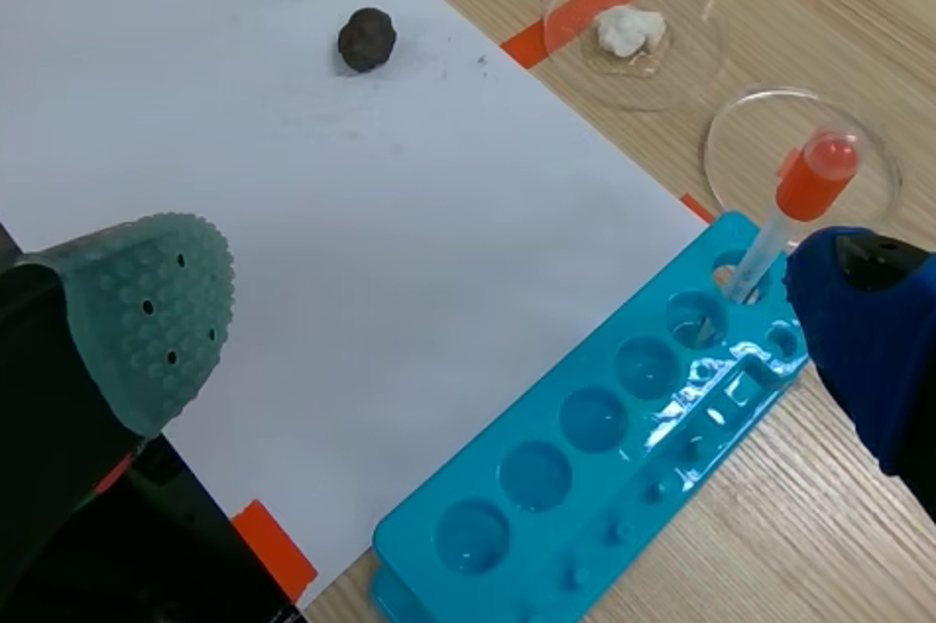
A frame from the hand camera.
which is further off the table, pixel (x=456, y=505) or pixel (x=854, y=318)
pixel (x=854, y=318)
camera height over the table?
approximately 11.1 inches
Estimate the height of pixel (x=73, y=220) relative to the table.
approximately 0.0 inches
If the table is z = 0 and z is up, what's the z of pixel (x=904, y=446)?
approximately 7.4 inches
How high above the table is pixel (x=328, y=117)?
approximately 0.0 inches
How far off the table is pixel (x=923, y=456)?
approximately 7.6 inches
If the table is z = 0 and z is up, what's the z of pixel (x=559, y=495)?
approximately 2.5 inches
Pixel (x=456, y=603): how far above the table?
approximately 2.4 inches
